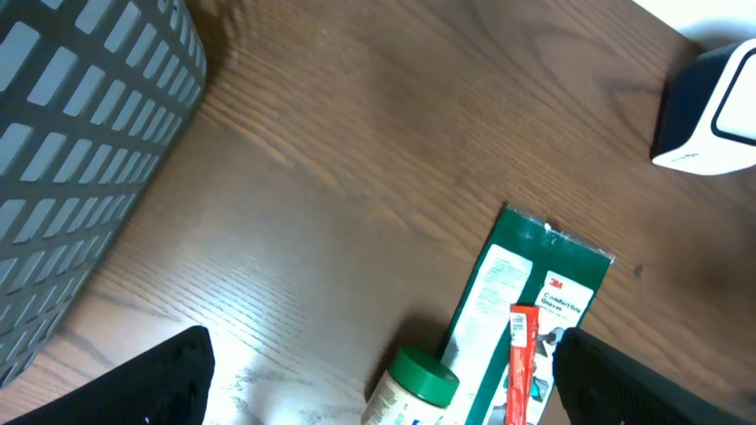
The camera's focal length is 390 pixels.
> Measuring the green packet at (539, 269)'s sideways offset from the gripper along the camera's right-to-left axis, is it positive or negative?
negative
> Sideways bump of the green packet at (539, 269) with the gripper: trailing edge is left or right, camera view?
left
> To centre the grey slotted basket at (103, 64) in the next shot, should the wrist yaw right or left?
left
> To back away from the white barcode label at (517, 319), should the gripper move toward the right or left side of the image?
left
